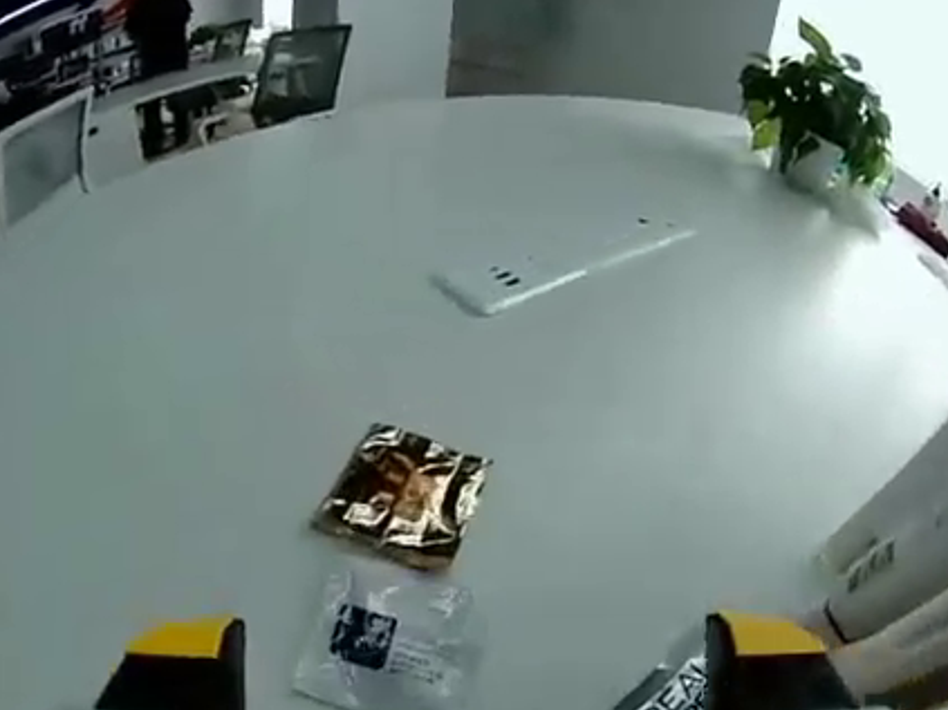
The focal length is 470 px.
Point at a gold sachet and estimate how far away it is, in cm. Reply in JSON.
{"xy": [406, 493], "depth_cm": 20.2}
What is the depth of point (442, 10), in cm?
194.1
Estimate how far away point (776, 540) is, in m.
0.197
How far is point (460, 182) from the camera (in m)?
0.448
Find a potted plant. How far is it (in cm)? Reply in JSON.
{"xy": [825, 113], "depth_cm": 55.6}
